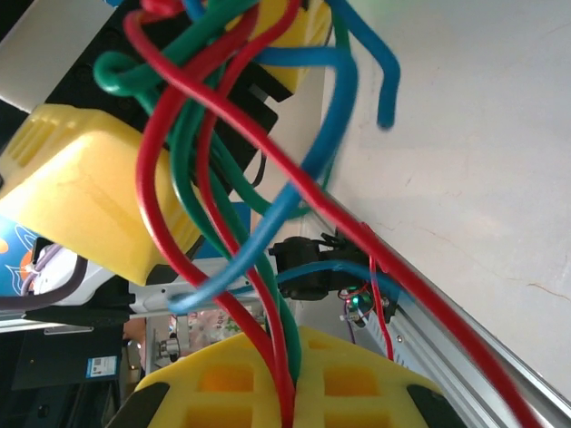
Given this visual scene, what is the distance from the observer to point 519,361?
29.5 centimetres

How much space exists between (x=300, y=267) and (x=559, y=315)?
29.4 centimetres

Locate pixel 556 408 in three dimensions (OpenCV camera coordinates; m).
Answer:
(0.202, 0.145, 0.266)

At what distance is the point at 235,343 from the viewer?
78 mm

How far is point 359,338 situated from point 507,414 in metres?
0.29

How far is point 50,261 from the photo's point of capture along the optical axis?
35.7 centimetres

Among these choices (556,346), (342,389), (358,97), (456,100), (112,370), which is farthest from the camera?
(112,370)

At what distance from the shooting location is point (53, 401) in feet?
11.32

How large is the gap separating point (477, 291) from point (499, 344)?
0.05 m

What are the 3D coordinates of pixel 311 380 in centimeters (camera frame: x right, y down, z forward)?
(0.5, 3.2, 6.7)

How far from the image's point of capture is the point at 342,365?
0.07m

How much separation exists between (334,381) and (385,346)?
1.566ft

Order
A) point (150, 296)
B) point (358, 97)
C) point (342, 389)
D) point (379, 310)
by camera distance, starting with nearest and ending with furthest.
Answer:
point (342, 389) < point (150, 296) < point (379, 310) < point (358, 97)

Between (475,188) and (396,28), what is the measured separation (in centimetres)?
24.1

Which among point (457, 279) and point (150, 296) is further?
point (150, 296)

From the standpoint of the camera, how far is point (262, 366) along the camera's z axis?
0.07 meters

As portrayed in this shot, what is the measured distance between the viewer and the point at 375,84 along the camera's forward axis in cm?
50.2

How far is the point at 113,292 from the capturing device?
0.43 meters

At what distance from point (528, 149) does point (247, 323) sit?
29.9 cm

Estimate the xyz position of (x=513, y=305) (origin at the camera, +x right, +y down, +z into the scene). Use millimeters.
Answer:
(192, 77, 299)

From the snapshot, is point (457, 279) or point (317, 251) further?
point (317, 251)

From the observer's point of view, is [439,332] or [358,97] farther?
[358,97]

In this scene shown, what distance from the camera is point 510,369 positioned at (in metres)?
0.30
